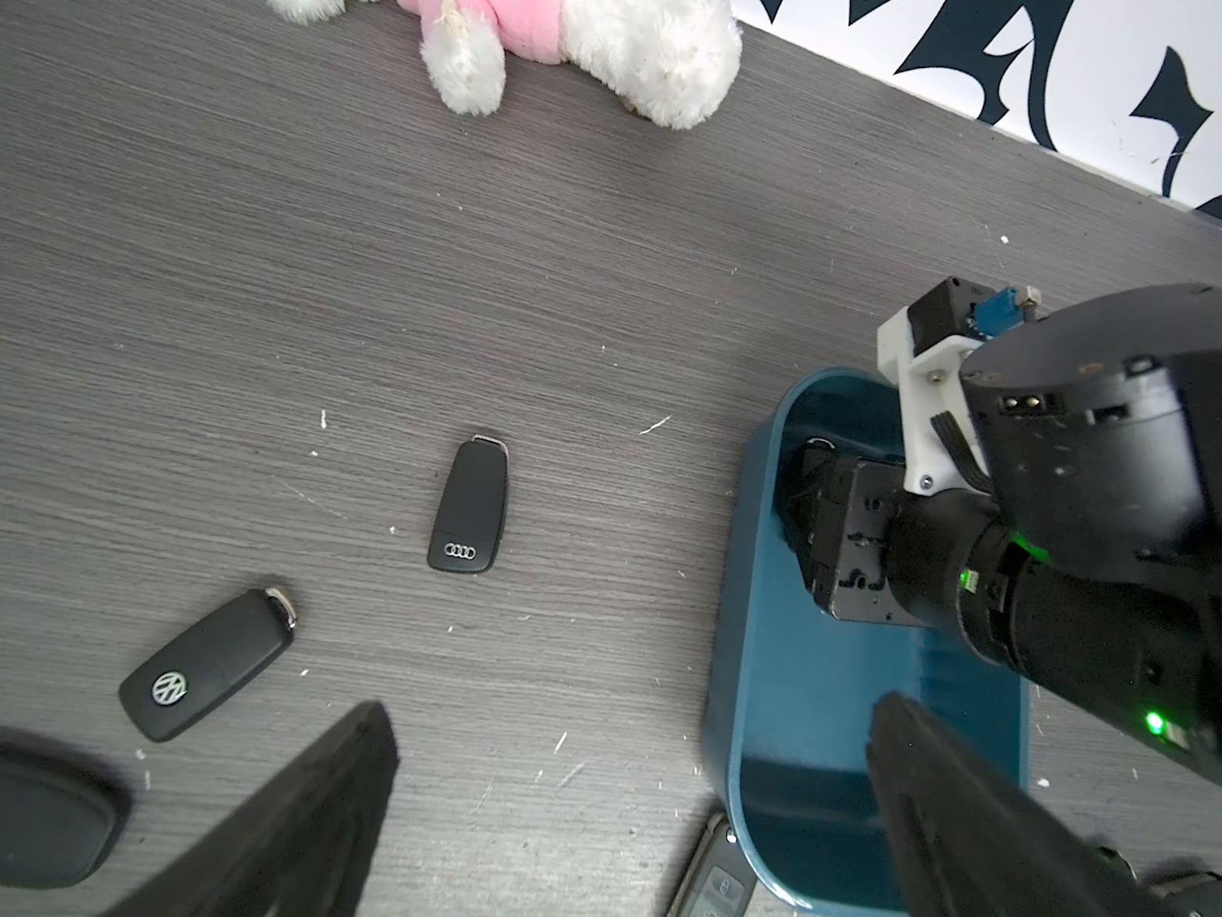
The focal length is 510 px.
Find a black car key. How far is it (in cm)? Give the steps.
Location: (182, 682)
Endpoints: (187, 629), (235, 692)
Size in the image = √((235 - 187)² + (692 - 629)²) = 79 px
True size ≈ 3.4 cm
Depth = focal length × true size / size in the image = 510 × 3.4 / 79 = 21.9 cm
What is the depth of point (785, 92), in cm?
42.5
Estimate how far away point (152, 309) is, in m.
0.271
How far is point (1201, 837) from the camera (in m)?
0.360
